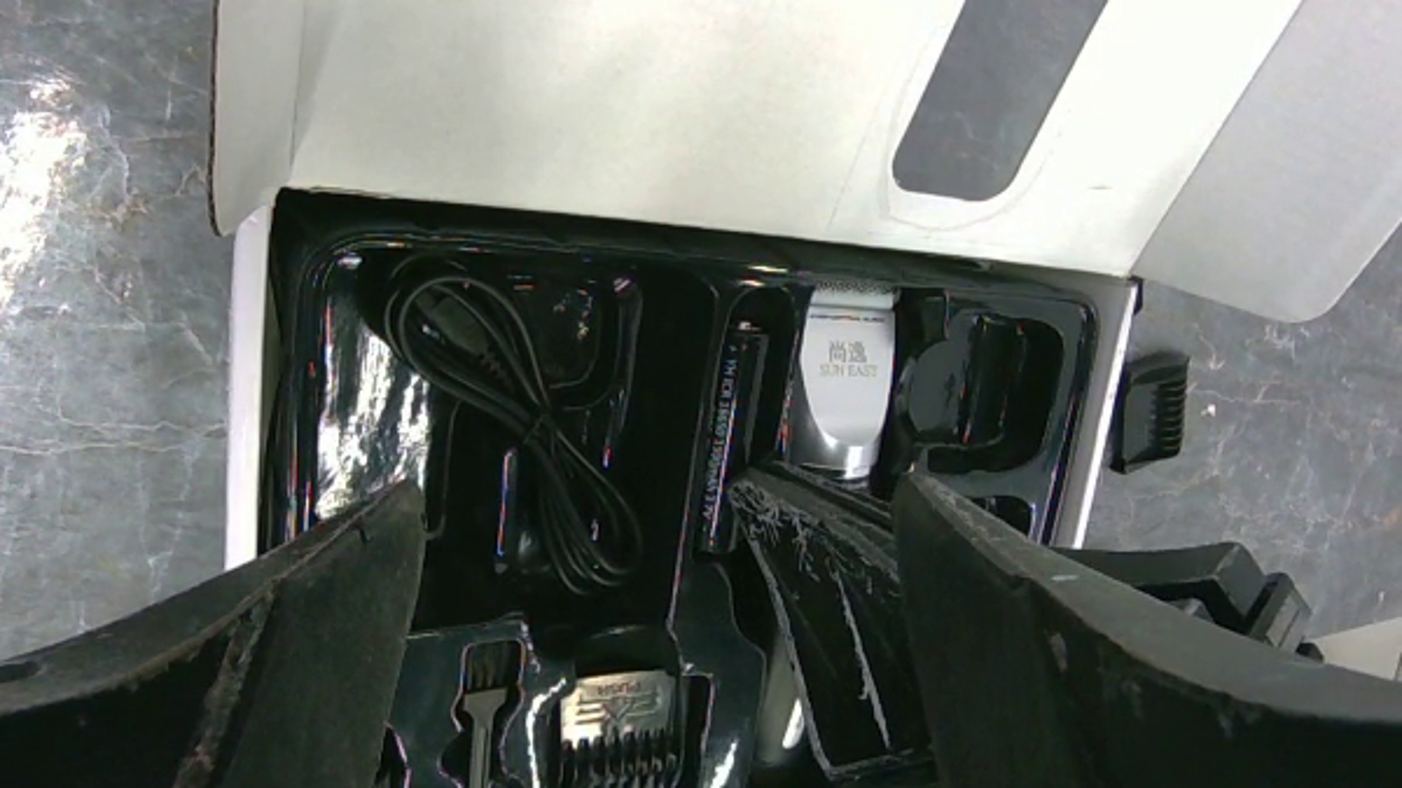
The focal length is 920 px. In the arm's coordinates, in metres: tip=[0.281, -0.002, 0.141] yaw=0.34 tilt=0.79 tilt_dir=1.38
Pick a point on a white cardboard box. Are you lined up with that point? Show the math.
White cardboard box: at (606, 29)
Going straight down, the gripper lands at: (477, 375)
Gap right in the picture ≈ 0.015 m
Gap up in the picture ≈ 0.081 m
Picture right, in the arm's axes = (cos(yaw), sin(yaw)) = (cos(0.34), sin(0.34)) = (0.943, 0.333)
Picture up, in the arm's axes = (-sin(yaw), cos(yaw)) = (-0.333, 0.943)
Move = gap right × picture right + gap up × picture up = 0.015 × (0.943, 0.333) + 0.081 × (-0.333, 0.943) = (-0.013, 0.081) m
Target = tip + move = (0.281, -0.002) + (-0.013, 0.081) = (0.268, 0.079) m
Length of the move = √((-0.013)² + 0.081²) = 0.082 m
Lined up (within 0.02 m)? 0.082 ≥ 0.02, so no
